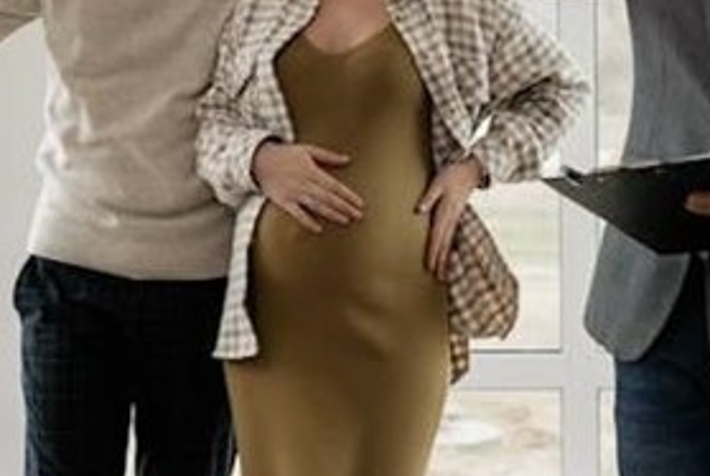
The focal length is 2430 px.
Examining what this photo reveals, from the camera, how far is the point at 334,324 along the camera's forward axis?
3408mm

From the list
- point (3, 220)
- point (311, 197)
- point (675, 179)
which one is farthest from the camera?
point (3, 220)

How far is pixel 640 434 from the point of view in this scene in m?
2.65

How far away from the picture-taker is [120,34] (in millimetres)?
3519

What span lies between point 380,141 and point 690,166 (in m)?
1.14

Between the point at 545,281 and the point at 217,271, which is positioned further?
the point at 545,281

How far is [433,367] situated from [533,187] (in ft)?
5.22

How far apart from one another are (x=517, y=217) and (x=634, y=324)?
2.38 metres

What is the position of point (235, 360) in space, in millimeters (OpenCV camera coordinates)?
(-167, 171, 3422)

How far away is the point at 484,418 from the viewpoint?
5.04m

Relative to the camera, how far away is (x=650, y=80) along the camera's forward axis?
2.69 m

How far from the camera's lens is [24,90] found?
4.74 meters

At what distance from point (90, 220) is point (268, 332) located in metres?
0.33

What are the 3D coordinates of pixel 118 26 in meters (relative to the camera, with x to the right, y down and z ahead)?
(-0.34, -0.30, 3.52)

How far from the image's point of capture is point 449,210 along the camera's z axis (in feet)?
11.3

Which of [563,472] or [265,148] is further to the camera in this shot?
[563,472]

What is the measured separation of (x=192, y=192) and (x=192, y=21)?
25 centimetres

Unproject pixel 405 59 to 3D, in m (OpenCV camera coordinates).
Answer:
(0.07, -0.25, 3.43)

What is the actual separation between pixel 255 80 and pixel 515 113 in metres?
0.42

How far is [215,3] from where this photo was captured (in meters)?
3.53

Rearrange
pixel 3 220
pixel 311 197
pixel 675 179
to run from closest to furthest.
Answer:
1. pixel 675 179
2. pixel 311 197
3. pixel 3 220

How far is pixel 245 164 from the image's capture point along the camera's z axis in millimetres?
3372

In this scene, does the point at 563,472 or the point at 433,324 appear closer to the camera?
the point at 433,324
